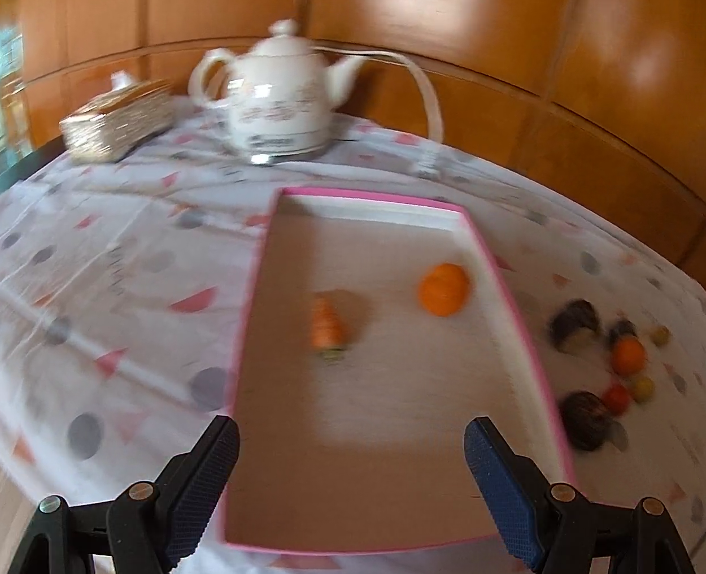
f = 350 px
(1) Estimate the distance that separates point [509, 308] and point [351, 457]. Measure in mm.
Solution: ~158 millimetres
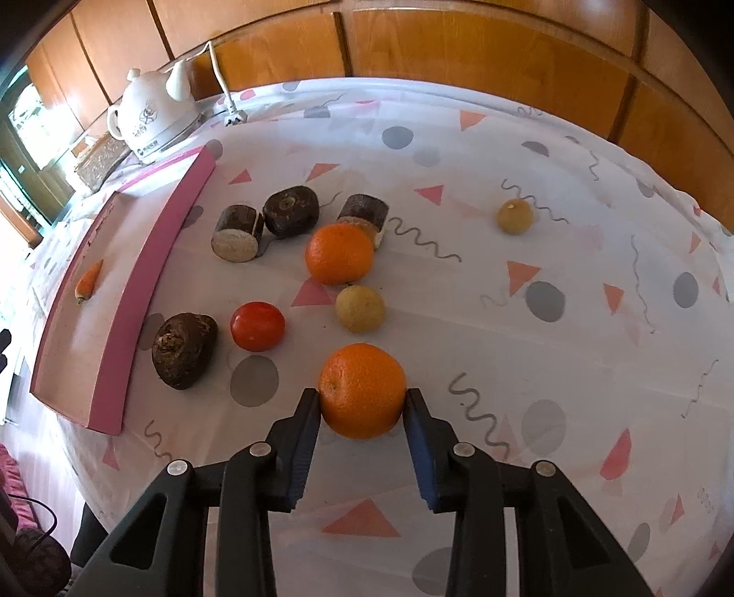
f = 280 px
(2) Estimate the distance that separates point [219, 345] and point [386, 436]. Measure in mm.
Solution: ~112 millimetres
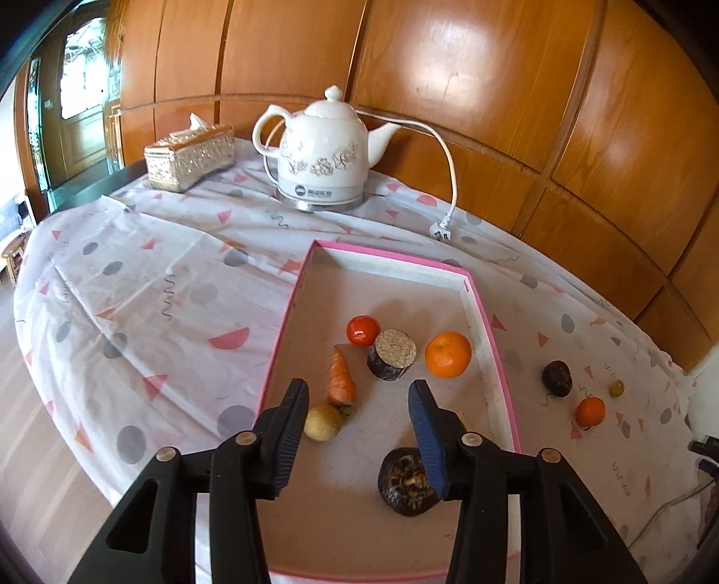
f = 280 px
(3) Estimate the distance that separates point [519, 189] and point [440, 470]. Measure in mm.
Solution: ~484 millimetres
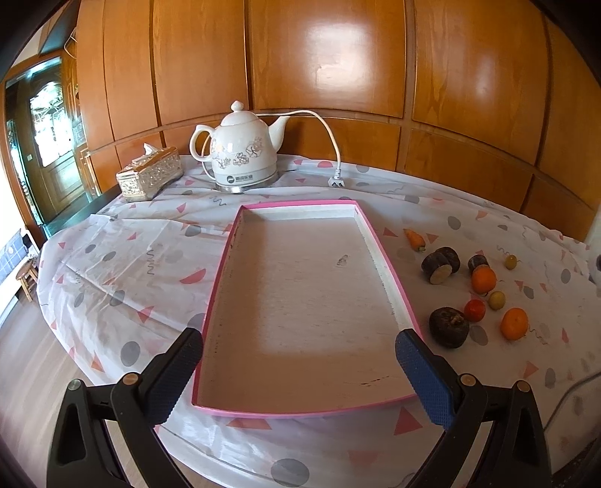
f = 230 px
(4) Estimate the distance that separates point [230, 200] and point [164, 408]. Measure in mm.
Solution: ~402 millimetres
